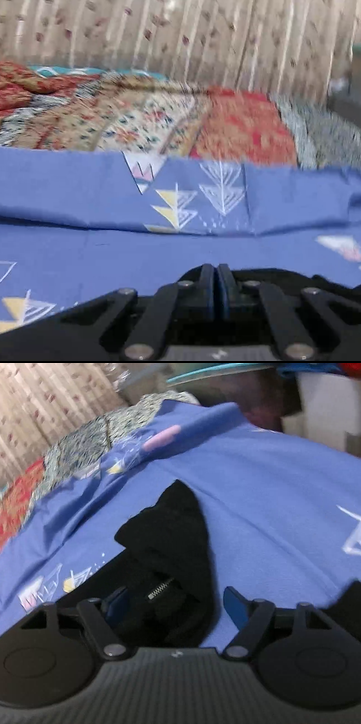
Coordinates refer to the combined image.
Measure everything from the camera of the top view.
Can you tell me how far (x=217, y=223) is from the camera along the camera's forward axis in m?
0.422

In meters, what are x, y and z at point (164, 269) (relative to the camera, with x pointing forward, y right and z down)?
(0.330, -0.022, 0.110)

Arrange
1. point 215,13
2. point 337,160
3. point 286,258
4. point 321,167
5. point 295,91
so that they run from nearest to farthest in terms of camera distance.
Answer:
point 286,258, point 321,167, point 337,160, point 215,13, point 295,91

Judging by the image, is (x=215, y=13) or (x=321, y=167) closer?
(x=321, y=167)

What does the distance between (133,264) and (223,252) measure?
0.414 feet

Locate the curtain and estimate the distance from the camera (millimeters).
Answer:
(154, 18), 1032 millimeters

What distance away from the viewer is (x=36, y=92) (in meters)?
0.830

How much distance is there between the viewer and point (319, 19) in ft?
3.543

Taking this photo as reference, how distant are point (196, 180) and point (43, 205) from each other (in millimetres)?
261

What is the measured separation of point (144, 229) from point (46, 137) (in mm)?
296

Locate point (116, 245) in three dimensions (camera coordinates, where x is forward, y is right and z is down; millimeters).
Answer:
(362, -89, 87)

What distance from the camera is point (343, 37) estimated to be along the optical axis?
3.663ft

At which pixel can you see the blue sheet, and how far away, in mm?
(73, 248), 343 mm

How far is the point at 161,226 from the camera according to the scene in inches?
16.01

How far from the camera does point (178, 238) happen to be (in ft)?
1.290

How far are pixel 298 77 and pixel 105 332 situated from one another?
4.783 ft

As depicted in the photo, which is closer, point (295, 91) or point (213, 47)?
point (213, 47)

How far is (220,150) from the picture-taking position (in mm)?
527

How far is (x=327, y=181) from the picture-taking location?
1.675ft
